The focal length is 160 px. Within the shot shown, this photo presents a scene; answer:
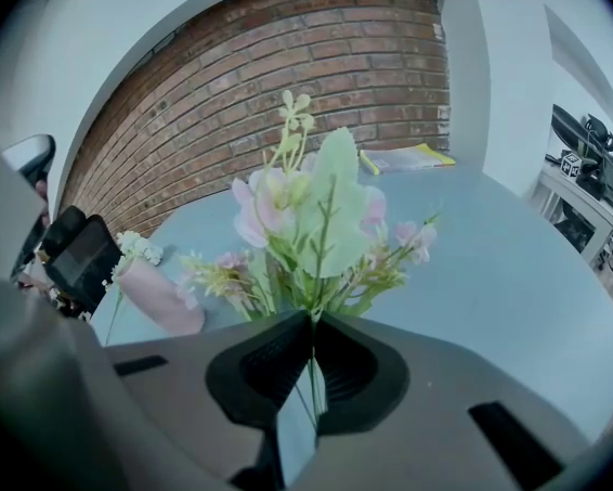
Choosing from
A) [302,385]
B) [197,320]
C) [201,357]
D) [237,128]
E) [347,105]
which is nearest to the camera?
[201,357]

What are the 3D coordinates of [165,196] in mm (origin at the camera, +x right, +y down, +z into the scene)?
(-736, -237, 681)

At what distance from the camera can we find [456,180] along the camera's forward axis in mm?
292

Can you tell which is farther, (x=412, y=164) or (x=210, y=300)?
(x=412, y=164)

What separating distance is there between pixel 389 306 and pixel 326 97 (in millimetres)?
588

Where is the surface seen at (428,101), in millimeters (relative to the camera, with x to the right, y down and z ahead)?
(414, -487, 351)

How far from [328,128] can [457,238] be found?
0.502 meters

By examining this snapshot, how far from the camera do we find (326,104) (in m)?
0.417

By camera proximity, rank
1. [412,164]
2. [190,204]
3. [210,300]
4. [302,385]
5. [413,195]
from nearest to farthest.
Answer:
[302,385] < [210,300] < [413,195] < [412,164] < [190,204]

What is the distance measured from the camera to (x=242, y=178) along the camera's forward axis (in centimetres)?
61.5

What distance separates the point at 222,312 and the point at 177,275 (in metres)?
0.188

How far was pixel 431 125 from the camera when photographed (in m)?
0.404

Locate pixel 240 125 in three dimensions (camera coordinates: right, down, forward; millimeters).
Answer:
(-237, -418, 472)

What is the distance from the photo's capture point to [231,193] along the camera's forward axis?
1.957 feet

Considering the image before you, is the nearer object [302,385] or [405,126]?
[302,385]

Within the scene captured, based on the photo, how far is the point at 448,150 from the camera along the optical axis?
0.442 metres

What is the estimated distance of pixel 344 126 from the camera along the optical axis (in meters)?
0.459

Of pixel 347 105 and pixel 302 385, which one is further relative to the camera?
pixel 347 105

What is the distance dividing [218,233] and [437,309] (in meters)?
0.445

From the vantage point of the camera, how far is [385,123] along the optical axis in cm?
43.3

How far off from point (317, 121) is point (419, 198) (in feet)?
1.353

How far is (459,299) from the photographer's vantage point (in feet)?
0.457

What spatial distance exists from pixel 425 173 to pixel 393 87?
0.323m
